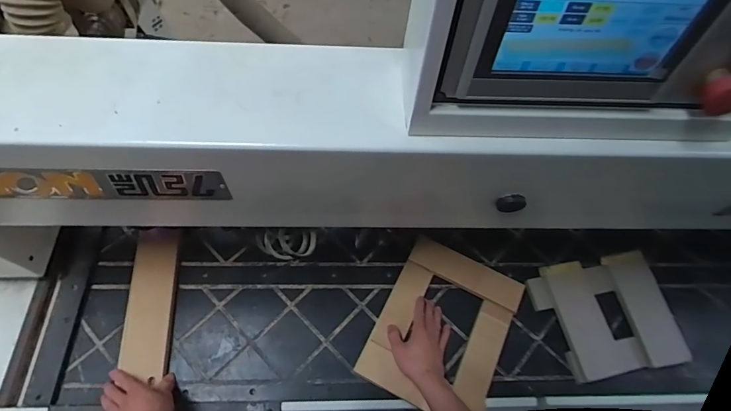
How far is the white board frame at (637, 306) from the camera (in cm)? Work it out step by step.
Endpoints: (526, 282), (691, 360)
True span ≈ 38.1 cm
Apparent span = √((691 - 526)² + (360 - 282)²) = 183 px
Focal length ≈ 410 px
Distance = focal length × true span / apparent span = 410 × 38.1 / 183 = 85.4 cm
